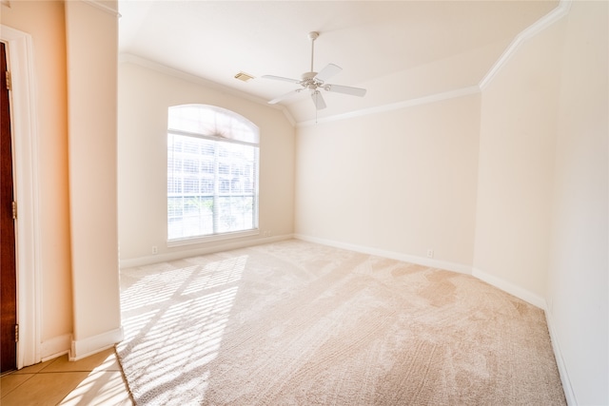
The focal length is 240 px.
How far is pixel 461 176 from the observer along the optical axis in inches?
147

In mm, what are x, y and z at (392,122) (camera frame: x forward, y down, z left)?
(4441, -1484, -1615)

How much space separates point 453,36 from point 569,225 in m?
2.38

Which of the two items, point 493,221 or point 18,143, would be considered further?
point 493,221

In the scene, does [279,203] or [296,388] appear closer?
[296,388]

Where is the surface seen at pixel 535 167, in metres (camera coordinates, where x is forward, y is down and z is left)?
(2.76, -0.40, -2.63)

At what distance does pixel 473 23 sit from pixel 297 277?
367cm

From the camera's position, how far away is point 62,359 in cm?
172

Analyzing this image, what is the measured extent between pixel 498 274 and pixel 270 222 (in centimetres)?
416

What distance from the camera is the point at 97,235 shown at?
179 cm

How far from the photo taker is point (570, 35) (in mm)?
2186

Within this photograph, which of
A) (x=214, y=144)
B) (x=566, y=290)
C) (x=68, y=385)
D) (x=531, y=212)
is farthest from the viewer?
(x=214, y=144)

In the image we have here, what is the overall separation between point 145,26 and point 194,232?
3094 millimetres

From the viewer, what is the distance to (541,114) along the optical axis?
267cm

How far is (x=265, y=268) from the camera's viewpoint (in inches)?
150

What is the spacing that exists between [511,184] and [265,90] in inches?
167

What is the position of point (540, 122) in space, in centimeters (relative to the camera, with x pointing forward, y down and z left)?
(268, -89, -262)

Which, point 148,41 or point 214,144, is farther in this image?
point 214,144

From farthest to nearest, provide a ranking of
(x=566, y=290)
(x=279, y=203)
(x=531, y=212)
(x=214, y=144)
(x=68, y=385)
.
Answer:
(x=279, y=203) > (x=214, y=144) > (x=531, y=212) > (x=566, y=290) > (x=68, y=385)

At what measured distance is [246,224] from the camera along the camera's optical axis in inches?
209

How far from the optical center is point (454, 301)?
9.06 feet

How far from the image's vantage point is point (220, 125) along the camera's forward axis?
468 centimetres

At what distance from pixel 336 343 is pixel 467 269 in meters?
2.79
